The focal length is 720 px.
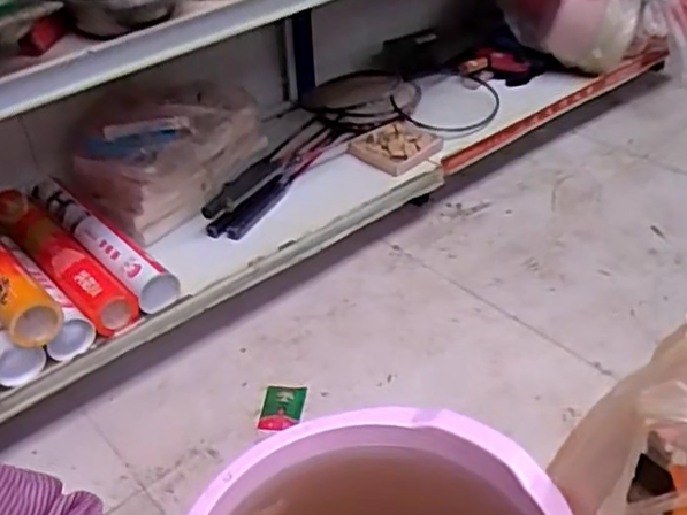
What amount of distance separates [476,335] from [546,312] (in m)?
0.14

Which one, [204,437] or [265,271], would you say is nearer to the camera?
[204,437]

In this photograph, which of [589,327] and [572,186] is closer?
[589,327]

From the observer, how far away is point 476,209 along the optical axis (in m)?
1.38

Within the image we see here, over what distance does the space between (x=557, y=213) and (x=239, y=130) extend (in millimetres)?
627

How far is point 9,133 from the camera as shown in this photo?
1125mm

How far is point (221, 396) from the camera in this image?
100.1 centimetres

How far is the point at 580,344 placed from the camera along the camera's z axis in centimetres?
107.8

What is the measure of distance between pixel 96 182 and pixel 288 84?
0.40m

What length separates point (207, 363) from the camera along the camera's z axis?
3.426 feet

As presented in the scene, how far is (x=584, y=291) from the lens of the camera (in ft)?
3.92

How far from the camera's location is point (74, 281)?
3.112ft

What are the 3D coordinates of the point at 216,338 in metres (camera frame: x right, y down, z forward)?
(-0.190, 0.122, 1.074)

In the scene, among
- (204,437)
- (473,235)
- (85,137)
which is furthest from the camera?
(473,235)

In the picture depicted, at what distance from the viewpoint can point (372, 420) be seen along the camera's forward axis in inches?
30.72

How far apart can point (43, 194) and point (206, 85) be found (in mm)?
315

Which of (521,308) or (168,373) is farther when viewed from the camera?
(521,308)

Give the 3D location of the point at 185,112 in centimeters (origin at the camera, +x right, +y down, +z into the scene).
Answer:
(-23.7, -21.8, 107.6)

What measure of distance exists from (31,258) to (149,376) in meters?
0.23

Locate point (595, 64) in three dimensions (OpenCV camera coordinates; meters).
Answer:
(0.572, -0.437, 1.636)

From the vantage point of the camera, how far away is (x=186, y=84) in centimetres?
118.6

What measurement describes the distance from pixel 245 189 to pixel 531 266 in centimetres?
51.1

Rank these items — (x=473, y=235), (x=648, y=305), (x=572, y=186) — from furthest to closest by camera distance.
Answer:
(x=572, y=186), (x=473, y=235), (x=648, y=305)
